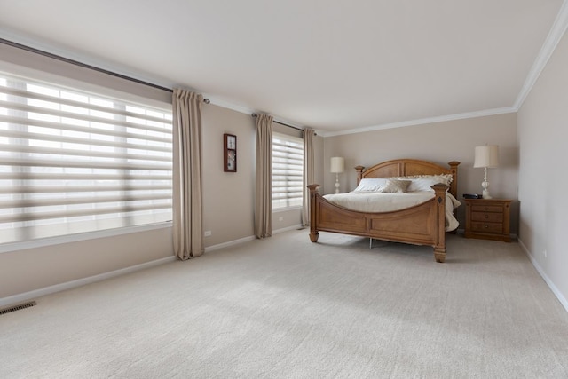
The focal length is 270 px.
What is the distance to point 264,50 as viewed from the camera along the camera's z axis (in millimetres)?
2725

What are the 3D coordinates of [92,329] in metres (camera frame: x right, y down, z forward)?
(-1.41, 1.04, 1.98)

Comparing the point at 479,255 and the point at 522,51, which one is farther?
the point at 479,255

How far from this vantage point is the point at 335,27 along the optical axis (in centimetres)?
233

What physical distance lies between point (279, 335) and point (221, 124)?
3.41 m

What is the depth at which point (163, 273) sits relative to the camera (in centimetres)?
317

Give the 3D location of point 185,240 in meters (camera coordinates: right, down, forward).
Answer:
(-1.38, 0.71, 3.73)

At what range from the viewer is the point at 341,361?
1.60 metres

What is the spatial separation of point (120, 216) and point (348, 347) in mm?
2878

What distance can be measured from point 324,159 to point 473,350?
19.0 feet

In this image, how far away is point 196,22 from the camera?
2.25 metres

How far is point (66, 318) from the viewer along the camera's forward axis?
2.15 meters

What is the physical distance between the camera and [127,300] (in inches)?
97.0

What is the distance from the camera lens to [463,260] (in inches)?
139

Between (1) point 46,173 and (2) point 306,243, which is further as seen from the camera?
(2) point 306,243

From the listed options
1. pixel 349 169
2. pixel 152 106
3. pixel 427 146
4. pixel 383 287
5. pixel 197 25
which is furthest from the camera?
pixel 349 169

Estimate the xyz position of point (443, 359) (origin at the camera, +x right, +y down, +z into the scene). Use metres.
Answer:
(0.95, 1.02, 1.60)

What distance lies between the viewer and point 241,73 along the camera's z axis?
3.30 meters

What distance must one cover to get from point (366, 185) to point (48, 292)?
208 inches

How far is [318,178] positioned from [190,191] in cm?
397

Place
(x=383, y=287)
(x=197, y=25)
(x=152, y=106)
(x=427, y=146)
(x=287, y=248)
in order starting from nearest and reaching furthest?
1. (x=197, y=25)
2. (x=383, y=287)
3. (x=152, y=106)
4. (x=287, y=248)
5. (x=427, y=146)

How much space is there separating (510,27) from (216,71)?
2.95m
